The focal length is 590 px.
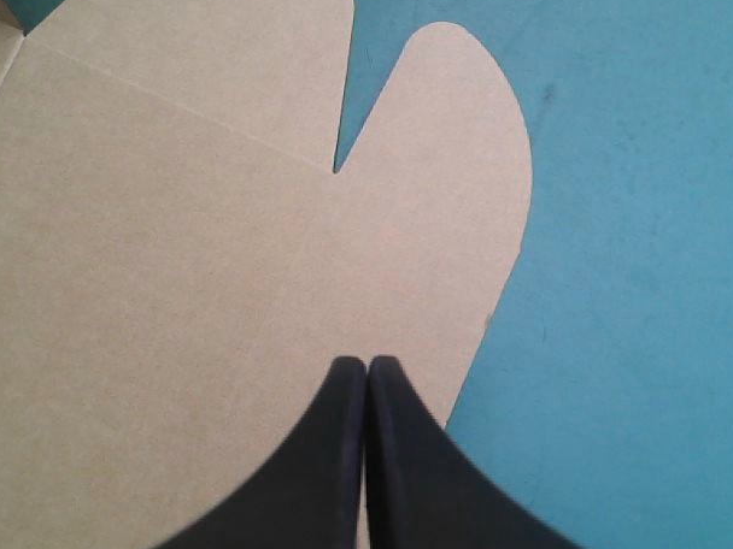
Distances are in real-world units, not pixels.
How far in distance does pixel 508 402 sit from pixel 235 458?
0.131 m

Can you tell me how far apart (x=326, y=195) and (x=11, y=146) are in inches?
6.46

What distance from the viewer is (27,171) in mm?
302

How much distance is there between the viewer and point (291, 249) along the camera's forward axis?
296 mm

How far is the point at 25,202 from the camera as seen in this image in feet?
0.986

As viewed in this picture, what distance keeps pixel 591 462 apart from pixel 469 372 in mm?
68

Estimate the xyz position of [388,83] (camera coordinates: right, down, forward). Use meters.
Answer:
(0.012, -0.099, 0.305)

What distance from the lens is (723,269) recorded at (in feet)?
0.965

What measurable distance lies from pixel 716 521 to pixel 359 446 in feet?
0.863

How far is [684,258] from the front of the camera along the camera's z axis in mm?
295

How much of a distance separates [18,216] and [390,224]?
187 millimetres

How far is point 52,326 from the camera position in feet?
0.963

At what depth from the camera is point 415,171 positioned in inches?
11.82

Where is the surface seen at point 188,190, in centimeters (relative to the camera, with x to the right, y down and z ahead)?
(-9.0, -4.3, 30.0)

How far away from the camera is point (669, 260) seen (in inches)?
11.62

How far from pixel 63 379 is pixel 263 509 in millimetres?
260

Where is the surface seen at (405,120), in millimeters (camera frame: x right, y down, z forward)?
(20, -79, 303)

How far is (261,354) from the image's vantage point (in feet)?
0.955
